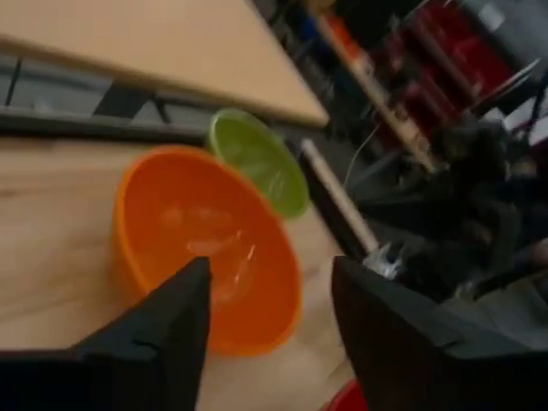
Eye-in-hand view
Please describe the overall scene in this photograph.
An orange bowl and a green bowl sit on a pale, wood-coloured surface, with two dark gripper fingers visible in the foreground. Part of a red object shows at the lower edge, and another pale board is visible at the top. The background on the right is dark, blurred and cluttered, with some red items in it.

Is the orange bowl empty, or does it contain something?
It appears empty.

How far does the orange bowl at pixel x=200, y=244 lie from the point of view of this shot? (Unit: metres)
Roughly 0.431 metres from the viewpoint.

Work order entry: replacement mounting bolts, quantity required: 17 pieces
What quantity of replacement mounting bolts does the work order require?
The work order requires 17 pieces.

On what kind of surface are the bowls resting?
The bowls are resting on a pale, wood-coloured surface.

